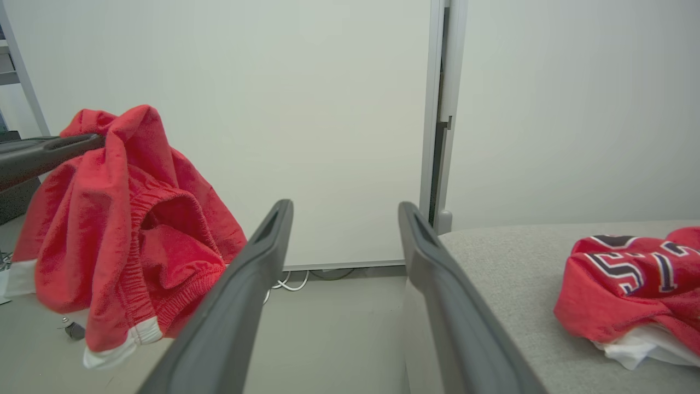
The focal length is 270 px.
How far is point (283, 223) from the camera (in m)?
0.095
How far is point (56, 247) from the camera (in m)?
0.144
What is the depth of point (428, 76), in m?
0.615
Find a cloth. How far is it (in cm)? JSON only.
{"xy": [630, 286], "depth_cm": 21.5}
